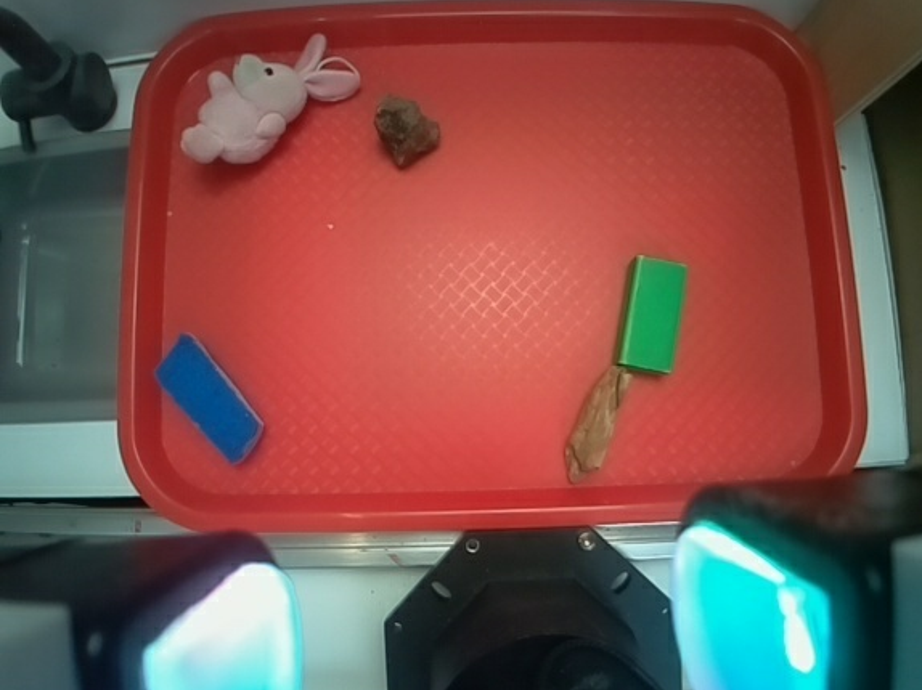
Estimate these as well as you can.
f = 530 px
the sponge @ column 190, row 377 length - 2.9 in
the sponge @ column 190, row 377 depth from viewpoint - 11.2 in
